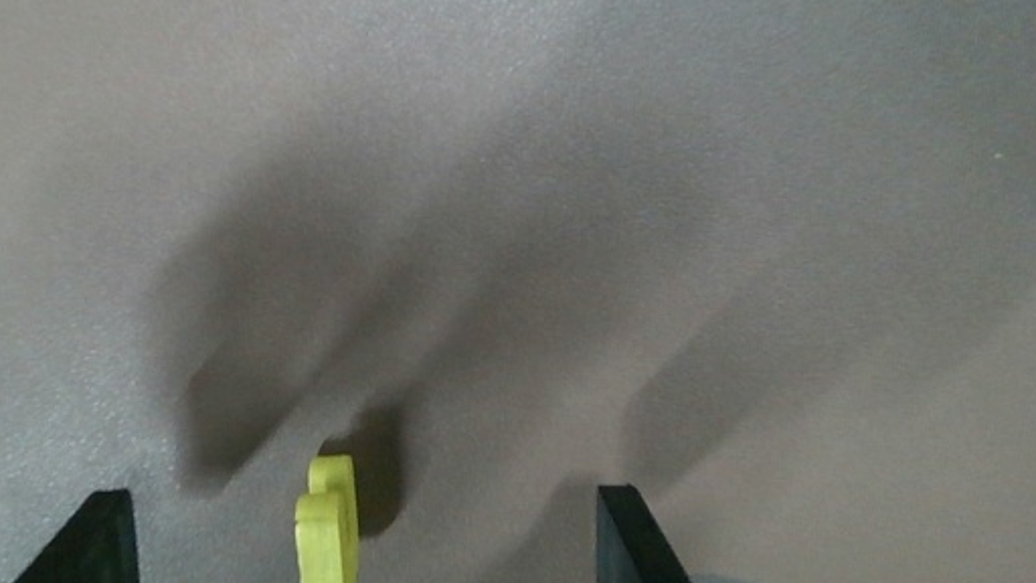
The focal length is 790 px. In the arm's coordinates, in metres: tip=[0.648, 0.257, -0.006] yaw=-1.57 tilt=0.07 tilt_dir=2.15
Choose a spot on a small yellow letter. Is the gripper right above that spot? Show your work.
Small yellow letter: at (328, 533)
Going straight down, the gripper lands at: (367, 498)
Gap right in the image: about -0.004 m
Gap up in the image: about 0.005 m (measured in the arm's xy plane; from this camera angle, the point appears below the landing spot)
Image right, in the arm's axes = (cos(yaw), sin(yaw)) = (cos(-1.57), sin(-1.57)) = (0.001, -1.000)
Image up, in the arm's axes = (-sin(yaw), cos(yaw)) = (1.000, 0.001)
Move = gap right * image right + gap up * image up = -0.004 * (0.001, -1.000) + 0.005 * (1.000, 0.001) = (0.005, 0.004) m
New position = tip + move = (0.648, 0.257) + (0.005, 0.004) = (0.653, 0.261) m
Length of the move = sqrt(0.005^2 + 0.004^2) = 0.006 m
Lined up (within 0.02 m)? 0.006 < 0.02, so yes
